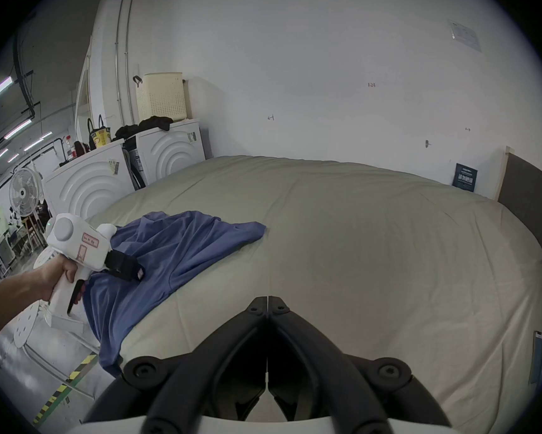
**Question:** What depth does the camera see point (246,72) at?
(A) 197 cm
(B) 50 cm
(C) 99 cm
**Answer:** C

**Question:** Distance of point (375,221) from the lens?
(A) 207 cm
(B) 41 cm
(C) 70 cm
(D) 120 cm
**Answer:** B

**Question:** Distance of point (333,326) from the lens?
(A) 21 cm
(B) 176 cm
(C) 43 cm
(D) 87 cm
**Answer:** A

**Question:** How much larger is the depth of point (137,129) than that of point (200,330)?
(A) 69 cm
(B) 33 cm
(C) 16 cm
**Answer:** A

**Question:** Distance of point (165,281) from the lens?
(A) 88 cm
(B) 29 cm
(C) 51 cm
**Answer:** B

